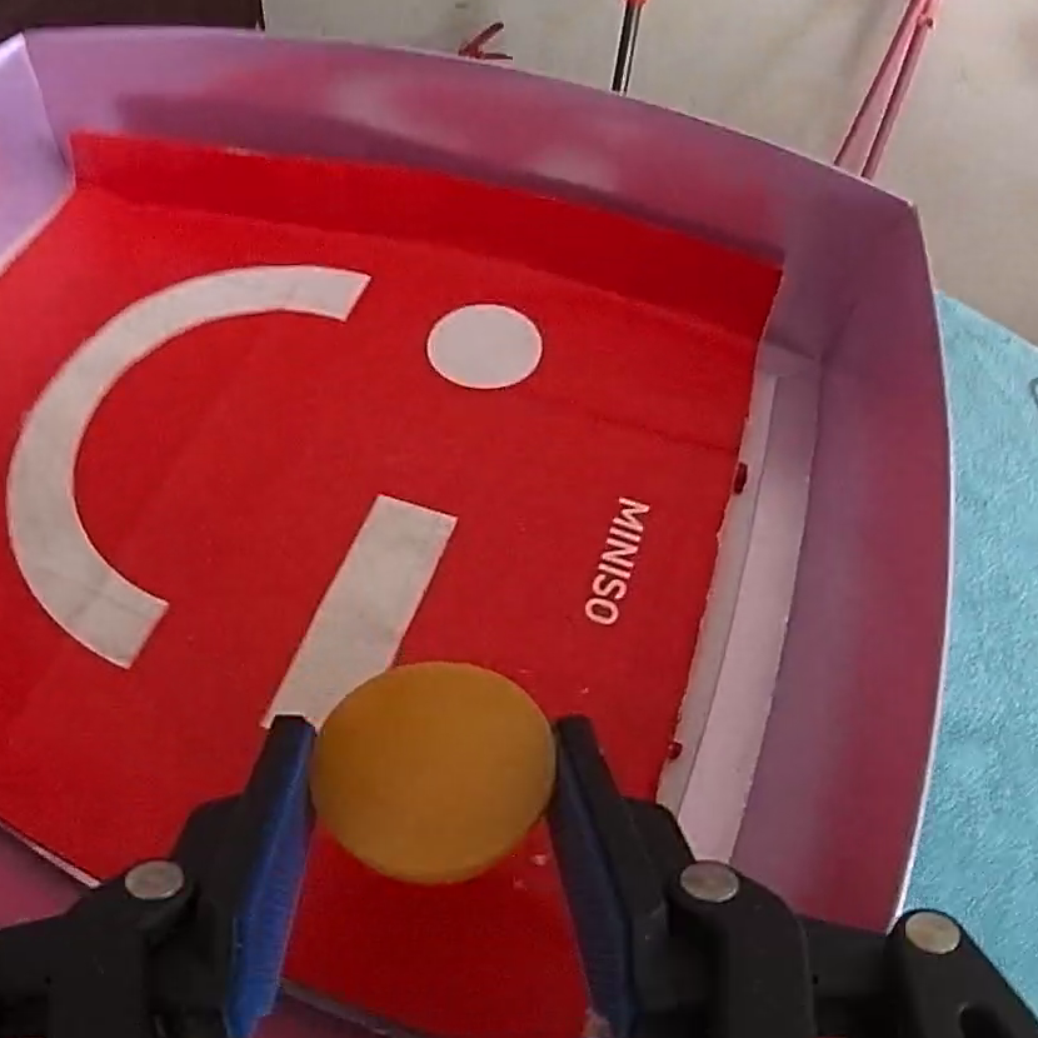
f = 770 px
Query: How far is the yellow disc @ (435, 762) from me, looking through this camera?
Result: ~10.9 cm
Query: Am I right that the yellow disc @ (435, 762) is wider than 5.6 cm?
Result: No
